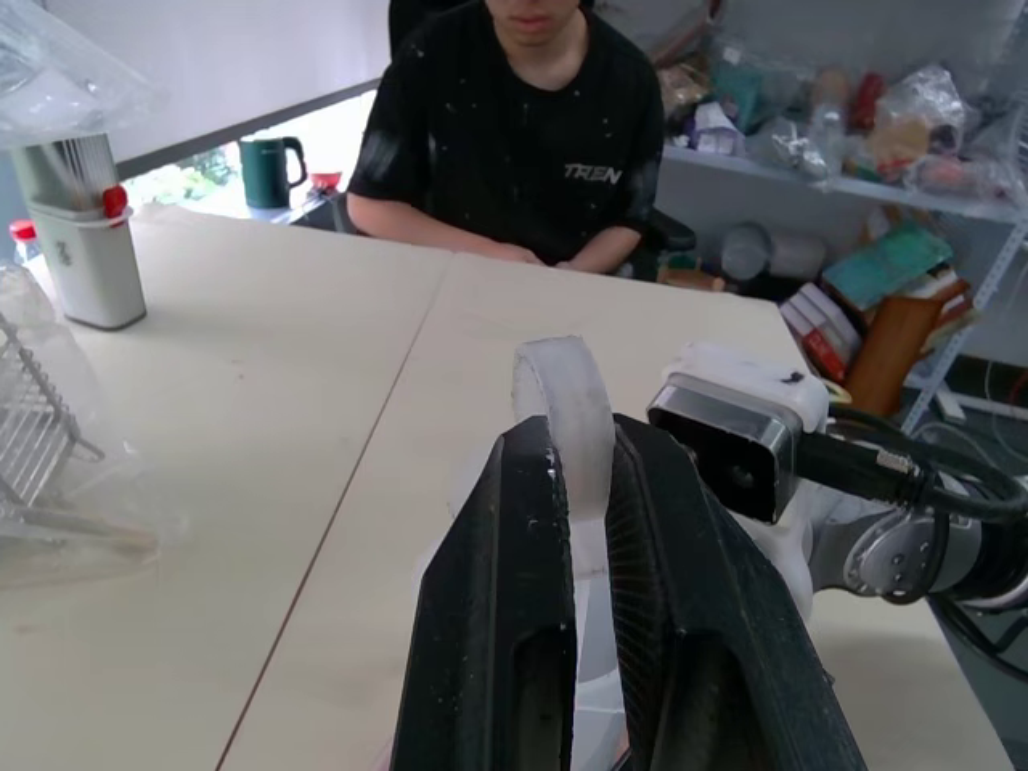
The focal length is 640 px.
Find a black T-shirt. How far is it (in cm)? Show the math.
Location: (511, 161)
Opposite edges: (388, 72), (657, 169)
Span in pixels = √((657 - 388)² + (169 - 72)²) = 286 px
Actual span ≈ 41.8 cm
Distance from the camera = focal length · actual span / span in pixels = 640 · 41.8 / 286 = 93.5 cm
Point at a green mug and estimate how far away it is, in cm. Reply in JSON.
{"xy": [265, 177], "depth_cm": 146.9}
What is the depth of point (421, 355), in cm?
54.6
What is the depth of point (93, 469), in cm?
37.1
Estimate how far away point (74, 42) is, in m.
0.274
